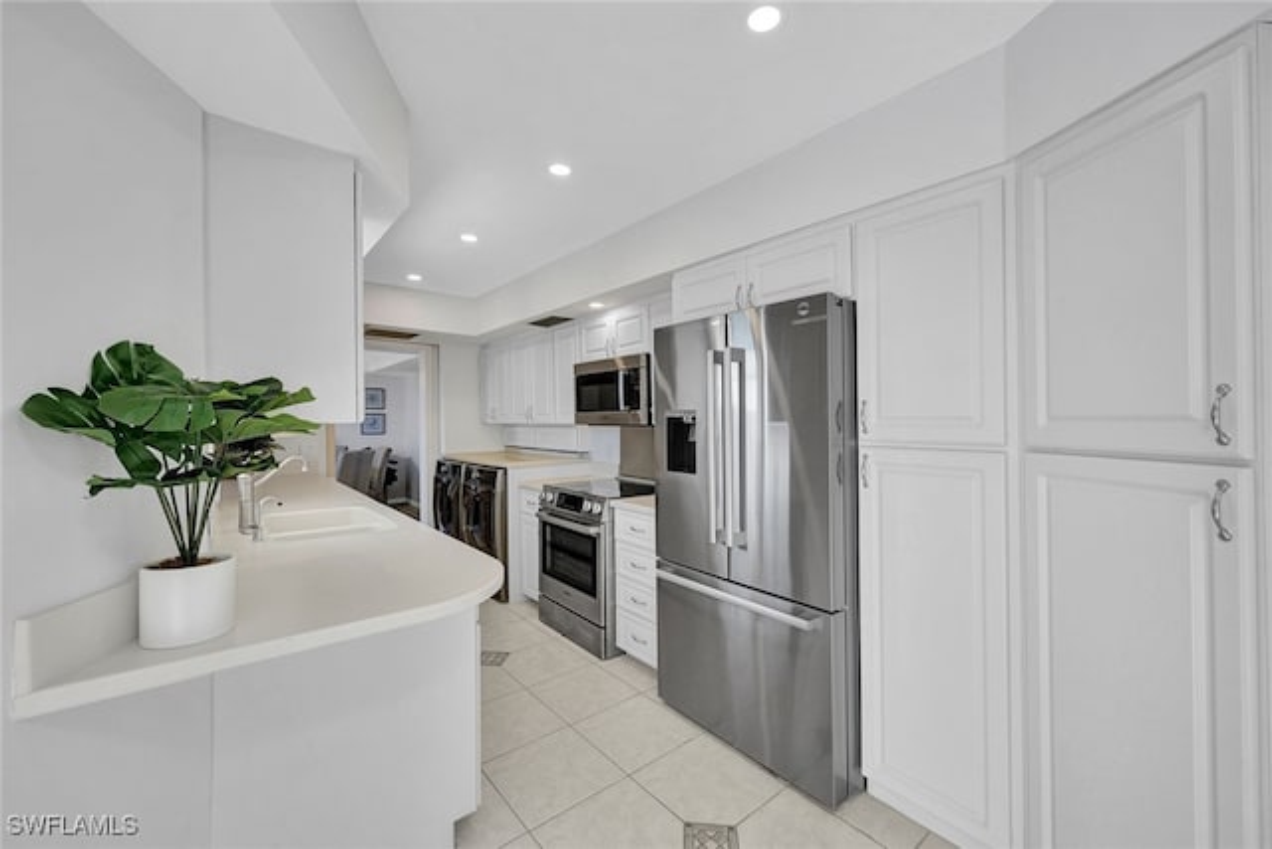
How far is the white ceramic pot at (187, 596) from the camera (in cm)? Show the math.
Endpoints: (137, 602), (235, 602)
Real size ≈ 16.9 cm
Size in pixels = 235 - 137 = 98 px
Focal length ≈ 510 px
Depth = focal length × real size / size in pixels = 510 × 16.9 / 98 = 87.9 cm
